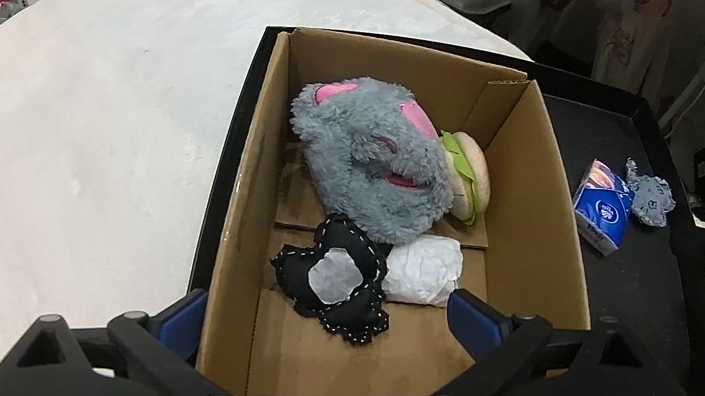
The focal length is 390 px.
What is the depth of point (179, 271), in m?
0.23
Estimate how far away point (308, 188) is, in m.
0.25
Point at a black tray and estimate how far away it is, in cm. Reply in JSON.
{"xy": [653, 289], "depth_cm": 24.1}
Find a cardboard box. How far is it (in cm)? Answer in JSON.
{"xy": [523, 261], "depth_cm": 19.4}
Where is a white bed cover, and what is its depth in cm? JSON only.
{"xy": [72, 136], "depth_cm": 27.7}
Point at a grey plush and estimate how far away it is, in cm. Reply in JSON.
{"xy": [349, 134], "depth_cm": 18.8}
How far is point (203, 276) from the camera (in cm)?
20.9
